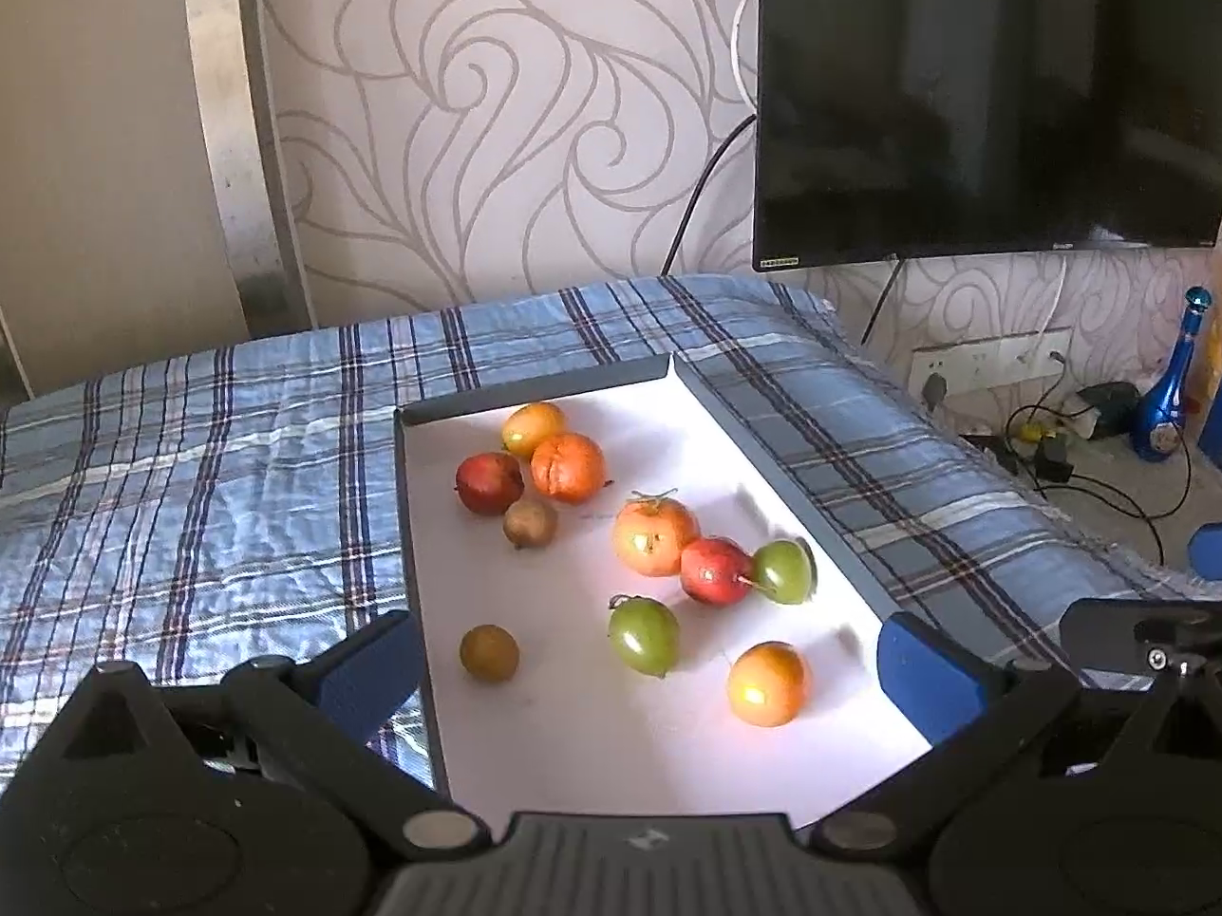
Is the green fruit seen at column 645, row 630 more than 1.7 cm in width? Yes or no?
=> Yes
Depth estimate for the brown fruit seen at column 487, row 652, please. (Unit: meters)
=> 0.266 m
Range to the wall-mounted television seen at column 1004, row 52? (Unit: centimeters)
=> 62.5 cm
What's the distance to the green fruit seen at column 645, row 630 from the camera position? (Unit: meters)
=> 0.266 m
